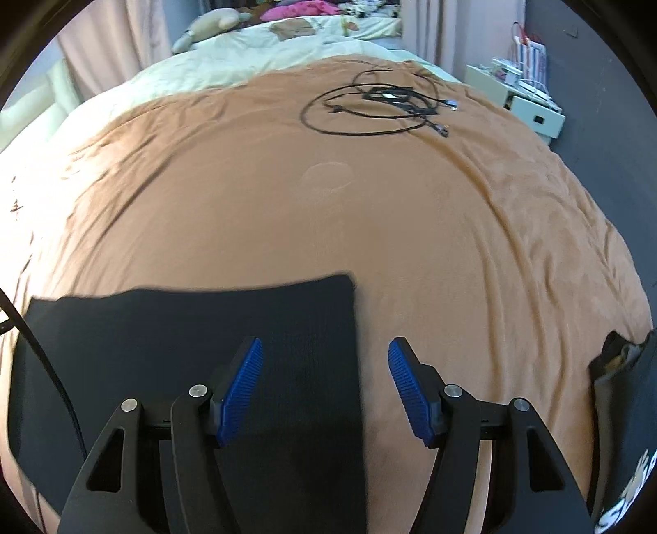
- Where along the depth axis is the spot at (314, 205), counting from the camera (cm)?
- Approx. 23.7 centimeters.
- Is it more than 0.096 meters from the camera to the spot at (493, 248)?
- Yes.
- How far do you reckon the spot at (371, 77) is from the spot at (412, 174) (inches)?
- Approx. 12.0 inches.
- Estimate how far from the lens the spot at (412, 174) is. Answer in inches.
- Approx. 9.9 inches.
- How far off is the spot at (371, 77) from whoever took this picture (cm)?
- Approx. 38.0 centimeters.
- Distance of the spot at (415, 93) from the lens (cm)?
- Approx. 35.0 centimeters.
